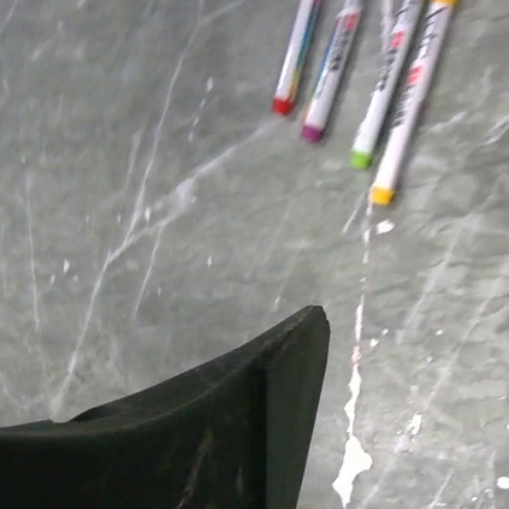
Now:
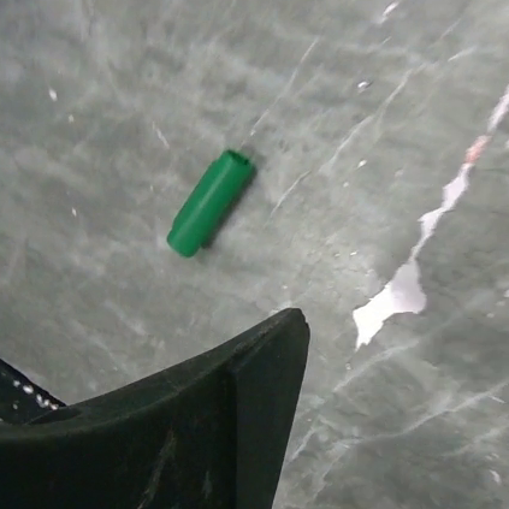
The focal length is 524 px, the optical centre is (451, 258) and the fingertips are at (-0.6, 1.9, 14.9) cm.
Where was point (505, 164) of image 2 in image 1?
[375, 356]
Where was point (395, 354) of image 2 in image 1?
[368, 502]
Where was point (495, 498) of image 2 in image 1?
out of view
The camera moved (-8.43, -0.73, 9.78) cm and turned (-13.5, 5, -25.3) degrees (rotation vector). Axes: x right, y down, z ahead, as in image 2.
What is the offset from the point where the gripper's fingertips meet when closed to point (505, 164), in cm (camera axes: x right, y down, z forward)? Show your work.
In image 1: (375, 356)
Lens distortion: small
Without the rotation = (375, 356) rotated by (13.5, -5, 25.3) degrees = (321, 184)
Disparity in x = 321 − 505 = -184 px
Pixels from centre = 321 − 451 = -130 px
Depth = (focal length × move right − pixels from centre × move ahead) / disparity = (524 × (-8.43) − (-130) × 9.78) / (-184) = (-4417.32 − (-1271.4)) / (-184) = -3145.92 / (-184) = 17.1 cm
Right of the camera = (x − centre x) × depth / focal length = (505 − 451) × 17.1 / 524 = 1.8 cm
Down from the camera = (y − centre y) × depth / focal length = (164 − 258) × 17.1 / 524 = -3.1 cm
From the fingertips = (right, down, depth) − fingertips = (1.8, -3.1, 17.1) − (-0.6, 1.9, 14.9) = (2.4, -5.0, 2.2) cm
Is that point where the fingertips would close? no
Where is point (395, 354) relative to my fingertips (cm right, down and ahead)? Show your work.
In image 1: (368, 502)
Lens distortion: small
Without the rotation = (368, 502) rotated by (13.5, -5, 25.3) degrees = (262, 308)
Disparity in x = 262 − 395 = -133 px
Pixels from centre = 262 − 451 = -189 px
Depth = (focal length × move right − pixels from centre × move ahead) / disparity = (524 × (-8.43) − (-189) × 9.78) / (-133) = (-4417.32 − (-1848.42)) / (-133) = -2568.9 / (-133) = 19.3 cm
Right of the camera = (x − centre x) × depth / focal length = (395 − 451) × 19.3 / 524 = -2.1 cm
Down from the camera = (y − centre y) × depth / focal length = (354 − 258) × 19.3 / 524 = 3.5 cm
From the fingertips = (right, down, depth) − fingertips = (-2.1, 3.5, 19.3) − (-0.6, 1.9, 14.9) = (-1.5, 1.6, 4.4) cm
Is that point where the fingertips would close? no
